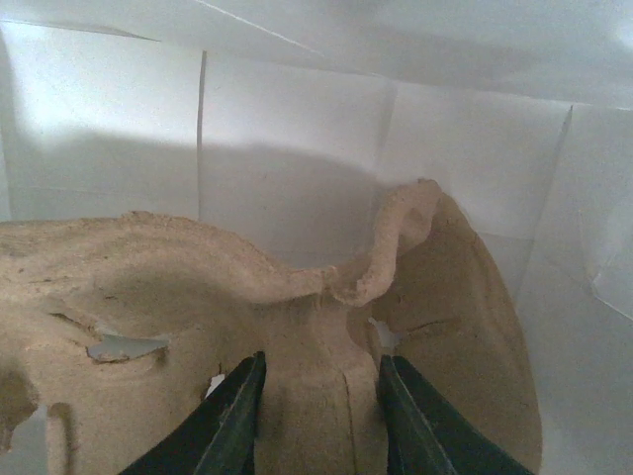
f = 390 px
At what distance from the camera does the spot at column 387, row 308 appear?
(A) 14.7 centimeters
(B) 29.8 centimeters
A
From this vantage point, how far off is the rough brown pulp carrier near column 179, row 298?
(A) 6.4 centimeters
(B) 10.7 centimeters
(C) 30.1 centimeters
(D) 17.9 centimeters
B
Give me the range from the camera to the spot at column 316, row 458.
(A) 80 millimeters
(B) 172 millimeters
A
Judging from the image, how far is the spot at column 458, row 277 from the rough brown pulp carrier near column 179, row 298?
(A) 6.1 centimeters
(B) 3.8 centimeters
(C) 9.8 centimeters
C
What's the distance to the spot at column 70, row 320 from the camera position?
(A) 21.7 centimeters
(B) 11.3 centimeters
B
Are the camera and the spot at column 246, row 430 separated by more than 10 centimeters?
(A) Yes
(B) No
B
